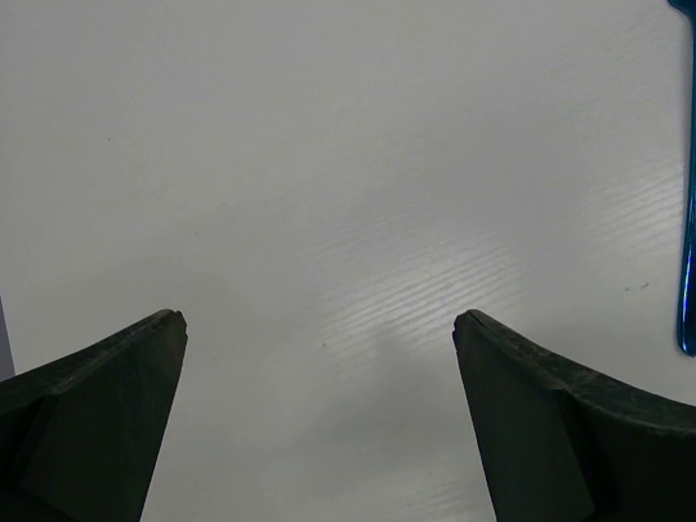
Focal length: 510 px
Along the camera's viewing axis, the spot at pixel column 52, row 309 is 32 centimetres out.
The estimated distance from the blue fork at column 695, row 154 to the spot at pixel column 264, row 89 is 22 centimetres.
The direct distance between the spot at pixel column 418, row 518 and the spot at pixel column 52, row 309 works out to 26 centimetres.
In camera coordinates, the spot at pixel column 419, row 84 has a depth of 27 centimetres.
